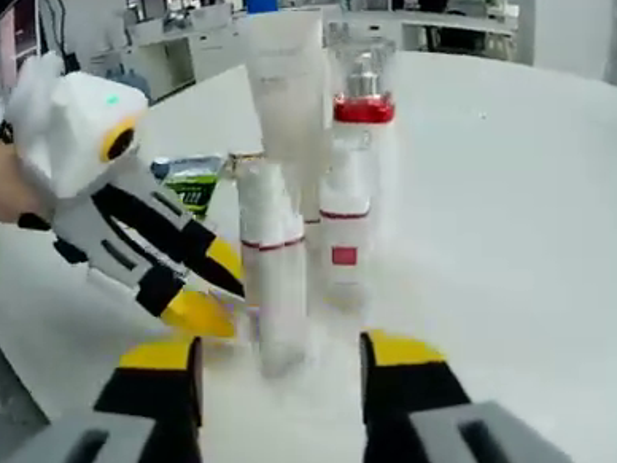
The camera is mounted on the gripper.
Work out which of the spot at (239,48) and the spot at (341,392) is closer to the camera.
the spot at (341,392)

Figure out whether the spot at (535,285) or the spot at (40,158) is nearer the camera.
the spot at (40,158)

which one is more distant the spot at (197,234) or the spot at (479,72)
the spot at (479,72)

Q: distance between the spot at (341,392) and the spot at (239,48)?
about 2847 millimetres

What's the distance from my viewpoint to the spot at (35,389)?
about 167 millimetres

